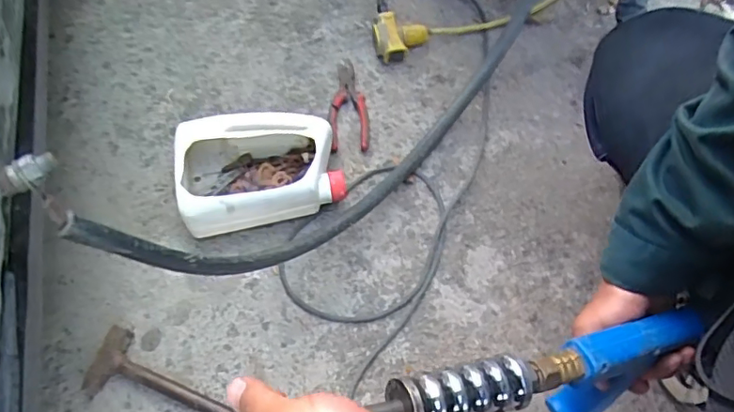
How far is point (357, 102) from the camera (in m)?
0.865
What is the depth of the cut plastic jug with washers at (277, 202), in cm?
79.9
